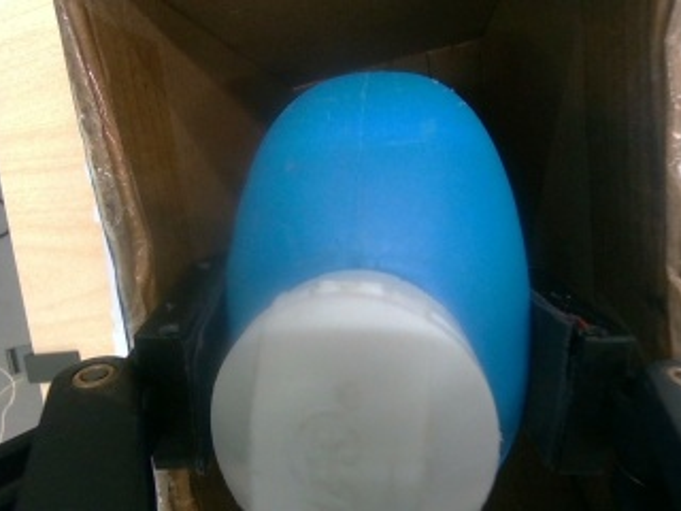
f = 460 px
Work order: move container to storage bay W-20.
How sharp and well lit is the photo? The photo is somewhat soft and blurry, with dark shadows in the middle and brighter light at the left.
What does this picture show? A blue bottle with a white cap is between the black jaws of a gripper, inside an open cardboard box.
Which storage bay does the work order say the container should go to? The container should go to storage bay W-20.
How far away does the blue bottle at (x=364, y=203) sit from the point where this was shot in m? 0.071 meters
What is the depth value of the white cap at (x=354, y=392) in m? 0.055 meters
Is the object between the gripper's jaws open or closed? Closed, with its cap on
